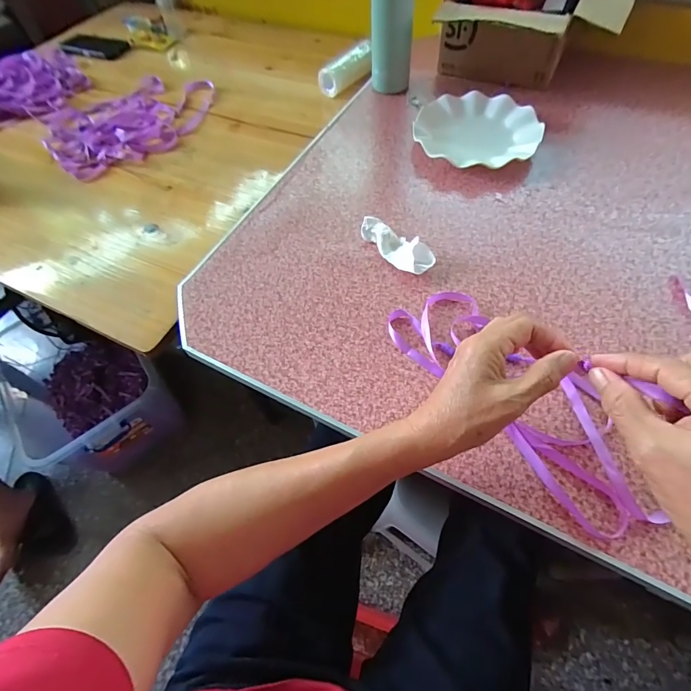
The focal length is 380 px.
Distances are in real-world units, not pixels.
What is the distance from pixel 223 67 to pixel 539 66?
0.60 metres

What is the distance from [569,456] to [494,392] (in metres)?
0.14

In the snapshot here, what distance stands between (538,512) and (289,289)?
13.38 inches

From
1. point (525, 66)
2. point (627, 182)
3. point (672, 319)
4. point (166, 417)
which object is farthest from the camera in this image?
point (166, 417)

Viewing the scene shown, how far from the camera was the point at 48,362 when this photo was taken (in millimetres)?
1176

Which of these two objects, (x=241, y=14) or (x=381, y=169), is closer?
(x=381, y=169)

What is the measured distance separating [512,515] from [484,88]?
68.3 cm

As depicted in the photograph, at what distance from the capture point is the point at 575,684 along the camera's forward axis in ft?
2.62

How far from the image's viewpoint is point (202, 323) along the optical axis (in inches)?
17.49

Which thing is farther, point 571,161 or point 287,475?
point 571,161

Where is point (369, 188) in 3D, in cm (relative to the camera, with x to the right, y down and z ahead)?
(3.4, -22.4, 54.9)

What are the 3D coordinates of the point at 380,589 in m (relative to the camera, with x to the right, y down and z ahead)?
(0.085, 0.583, 0.915)

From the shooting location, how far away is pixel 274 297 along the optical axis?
0.46 metres

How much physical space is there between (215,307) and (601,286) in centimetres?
44.8

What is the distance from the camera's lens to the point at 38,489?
1.03 metres

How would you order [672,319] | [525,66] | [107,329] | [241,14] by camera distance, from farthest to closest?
[241,14]
[525,66]
[107,329]
[672,319]

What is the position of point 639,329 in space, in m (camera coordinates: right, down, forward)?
(0.311, -0.017, 0.405)

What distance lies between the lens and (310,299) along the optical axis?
454 millimetres

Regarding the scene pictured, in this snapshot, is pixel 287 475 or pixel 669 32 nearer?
pixel 287 475

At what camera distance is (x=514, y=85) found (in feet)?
2.12

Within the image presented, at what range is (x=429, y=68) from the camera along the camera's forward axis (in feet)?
2.26

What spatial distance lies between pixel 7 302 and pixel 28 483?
486mm

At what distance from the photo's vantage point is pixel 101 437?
2.908 feet
